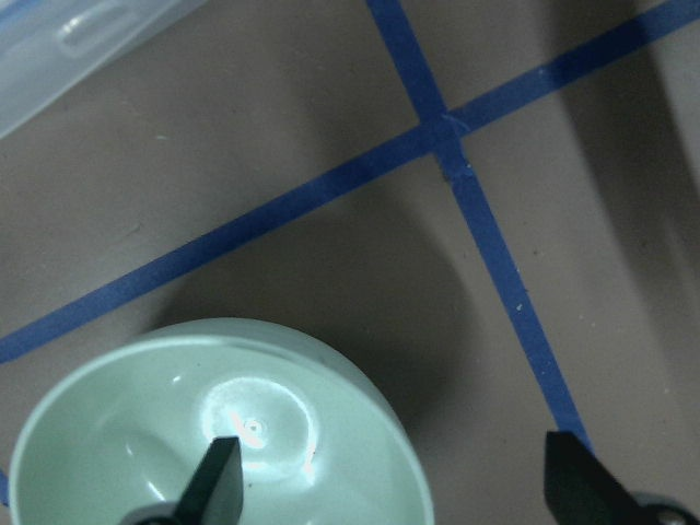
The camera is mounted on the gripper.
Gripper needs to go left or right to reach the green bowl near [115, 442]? Left
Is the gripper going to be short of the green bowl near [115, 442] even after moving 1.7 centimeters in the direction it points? Yes
